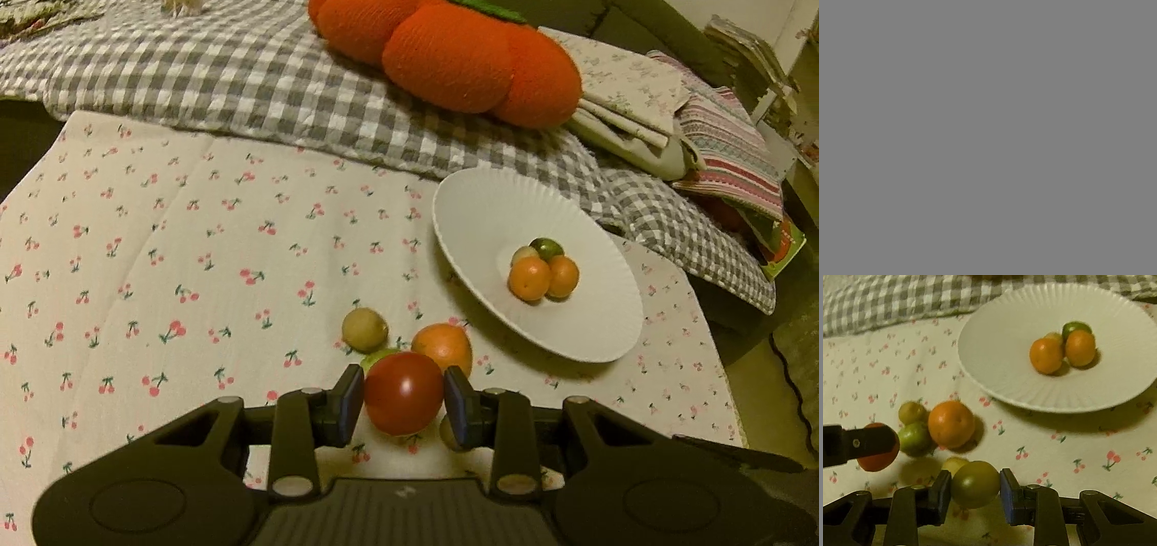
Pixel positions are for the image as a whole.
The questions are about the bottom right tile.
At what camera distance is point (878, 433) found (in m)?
0.141

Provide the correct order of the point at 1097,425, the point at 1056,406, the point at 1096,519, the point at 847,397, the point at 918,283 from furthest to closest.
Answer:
the point at 918,283, the point at 847,397, the point at 1097,425, the point at 1056,406, the point at 1096,519

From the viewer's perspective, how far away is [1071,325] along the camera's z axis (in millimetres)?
264

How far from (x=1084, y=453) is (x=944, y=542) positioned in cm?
13.0

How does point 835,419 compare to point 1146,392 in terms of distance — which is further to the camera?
point 835,419

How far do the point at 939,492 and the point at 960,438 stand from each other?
0.112 meters

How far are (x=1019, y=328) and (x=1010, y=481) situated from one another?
0.223 m

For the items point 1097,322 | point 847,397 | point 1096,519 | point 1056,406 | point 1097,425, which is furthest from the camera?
point 847,397

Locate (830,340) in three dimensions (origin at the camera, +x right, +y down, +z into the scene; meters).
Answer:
(-0.310, -0.140, 0.430)

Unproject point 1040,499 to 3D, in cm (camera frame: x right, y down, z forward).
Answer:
(1.8, 3.2, 8.9)

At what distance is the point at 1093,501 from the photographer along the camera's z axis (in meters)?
0.083

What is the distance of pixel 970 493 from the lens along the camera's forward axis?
0.425ft

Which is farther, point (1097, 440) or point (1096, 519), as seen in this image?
point (1097, 440)

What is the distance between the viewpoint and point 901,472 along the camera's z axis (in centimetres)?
22.5

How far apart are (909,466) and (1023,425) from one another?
0.110 m

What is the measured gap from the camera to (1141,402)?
0.708ft

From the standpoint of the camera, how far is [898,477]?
0.223 meters

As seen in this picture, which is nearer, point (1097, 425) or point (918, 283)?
point (1097, 425)

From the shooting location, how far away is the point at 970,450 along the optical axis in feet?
0.748

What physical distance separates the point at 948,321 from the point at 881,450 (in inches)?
10.76

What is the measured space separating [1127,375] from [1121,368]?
0.018m

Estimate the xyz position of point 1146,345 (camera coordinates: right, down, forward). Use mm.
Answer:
(155, -65, 219)

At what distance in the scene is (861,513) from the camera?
71 mm
